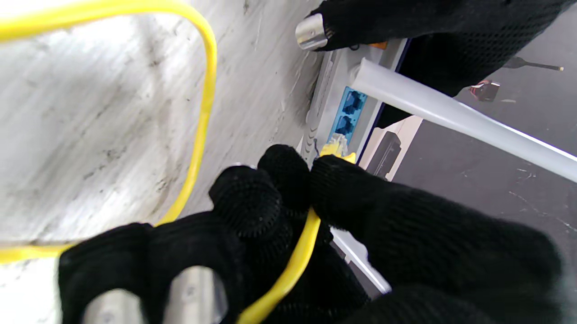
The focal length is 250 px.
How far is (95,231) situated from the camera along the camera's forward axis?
0.356ft

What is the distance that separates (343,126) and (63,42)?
13.5cm

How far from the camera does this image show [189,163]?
5.59 inches

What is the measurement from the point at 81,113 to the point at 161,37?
1.72 inches

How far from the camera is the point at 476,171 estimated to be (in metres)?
0.52

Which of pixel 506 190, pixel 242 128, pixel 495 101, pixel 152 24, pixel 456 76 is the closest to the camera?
pixel 152 24

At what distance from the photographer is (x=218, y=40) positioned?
129 millimetres

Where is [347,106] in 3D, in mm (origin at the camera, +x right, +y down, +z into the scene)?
(39, -35, 151)

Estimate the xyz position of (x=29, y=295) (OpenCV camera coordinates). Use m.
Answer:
(-0.100, 0.052, 0.094)

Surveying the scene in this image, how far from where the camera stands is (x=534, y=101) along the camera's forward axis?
1.779ft

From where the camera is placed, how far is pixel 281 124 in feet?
0.71

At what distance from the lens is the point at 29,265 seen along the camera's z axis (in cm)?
9.1

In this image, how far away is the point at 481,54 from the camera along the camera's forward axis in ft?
0.39

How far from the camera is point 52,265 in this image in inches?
3.84

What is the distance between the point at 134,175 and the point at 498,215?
61.4 centimetres

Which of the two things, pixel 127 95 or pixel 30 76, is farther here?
pixel 127 95

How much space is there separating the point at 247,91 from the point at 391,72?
0.290ft

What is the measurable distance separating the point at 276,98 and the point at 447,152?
517mm

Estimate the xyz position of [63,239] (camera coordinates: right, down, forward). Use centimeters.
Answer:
(-8.9, 3.1, 9.8)

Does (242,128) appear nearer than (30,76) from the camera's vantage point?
No

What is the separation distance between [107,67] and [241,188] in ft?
0.23

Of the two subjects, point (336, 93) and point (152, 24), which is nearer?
point (152, 24)

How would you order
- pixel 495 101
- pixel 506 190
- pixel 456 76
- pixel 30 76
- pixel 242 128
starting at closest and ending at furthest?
1. pixel 30 76
2. pixel 456 76
3. pixel 242 128
4. pixel 506 190
5. pixel 495 101
